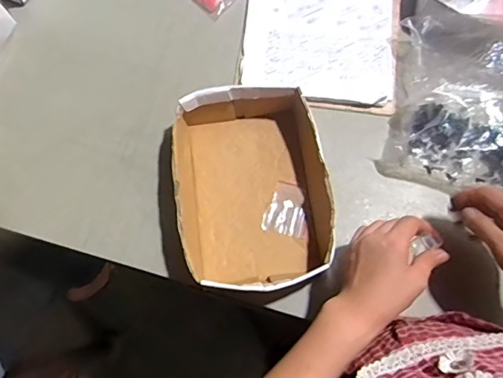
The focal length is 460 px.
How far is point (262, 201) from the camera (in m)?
0.543
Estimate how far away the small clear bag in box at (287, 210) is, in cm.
60.0
